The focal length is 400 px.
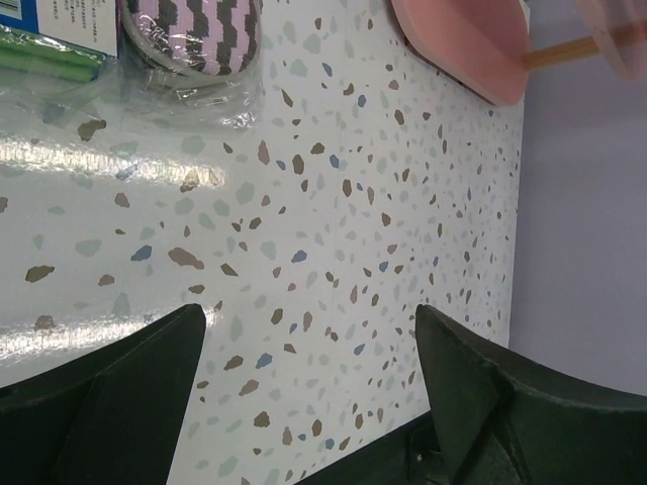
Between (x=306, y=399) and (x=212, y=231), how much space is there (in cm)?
20.3

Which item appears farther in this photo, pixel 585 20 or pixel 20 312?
pixel 585 20

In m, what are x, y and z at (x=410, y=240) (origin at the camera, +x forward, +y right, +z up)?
(0.518, 0.106, 0.006)

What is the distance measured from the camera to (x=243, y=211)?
13.31 inches

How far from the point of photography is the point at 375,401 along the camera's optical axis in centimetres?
48.8

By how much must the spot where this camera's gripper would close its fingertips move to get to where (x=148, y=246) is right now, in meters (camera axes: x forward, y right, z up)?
(0.136, -0.123, 0.024)

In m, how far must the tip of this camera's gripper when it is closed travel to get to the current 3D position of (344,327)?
0.298

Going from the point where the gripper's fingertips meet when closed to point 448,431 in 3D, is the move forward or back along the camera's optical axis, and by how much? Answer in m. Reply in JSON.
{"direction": "back", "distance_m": 0.039}

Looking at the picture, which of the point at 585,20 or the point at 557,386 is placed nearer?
the point at 557,386

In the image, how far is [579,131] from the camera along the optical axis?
2.403 feet

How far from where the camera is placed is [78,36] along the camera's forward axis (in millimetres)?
194

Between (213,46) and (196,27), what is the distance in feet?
0.046

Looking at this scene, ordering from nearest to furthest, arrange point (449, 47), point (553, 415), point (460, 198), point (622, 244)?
point (553, 415), point (449, 47), point (460, 198), point (622, 244)

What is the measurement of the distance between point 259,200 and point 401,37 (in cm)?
29.1

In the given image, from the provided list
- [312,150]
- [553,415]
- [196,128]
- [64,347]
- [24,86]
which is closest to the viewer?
[553,415]

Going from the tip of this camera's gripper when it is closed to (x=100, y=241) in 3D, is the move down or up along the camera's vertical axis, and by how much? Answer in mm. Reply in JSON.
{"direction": "up", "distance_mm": 27}

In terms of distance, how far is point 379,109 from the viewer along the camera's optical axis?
456 mm

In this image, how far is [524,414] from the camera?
0.068 meters

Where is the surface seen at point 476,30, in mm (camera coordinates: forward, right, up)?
(547, 205, 301)

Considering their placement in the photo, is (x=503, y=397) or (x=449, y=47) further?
(x=449, y=47)

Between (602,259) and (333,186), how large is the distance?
57.9cm

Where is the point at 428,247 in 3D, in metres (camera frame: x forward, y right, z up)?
(0.550, 0.137, -0.002)

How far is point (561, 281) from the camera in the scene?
0.754 m

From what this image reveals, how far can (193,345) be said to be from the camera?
136 mm

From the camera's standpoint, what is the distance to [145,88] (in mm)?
259

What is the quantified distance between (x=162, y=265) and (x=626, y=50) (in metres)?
0.575

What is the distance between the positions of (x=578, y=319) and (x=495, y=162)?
1.113 feet
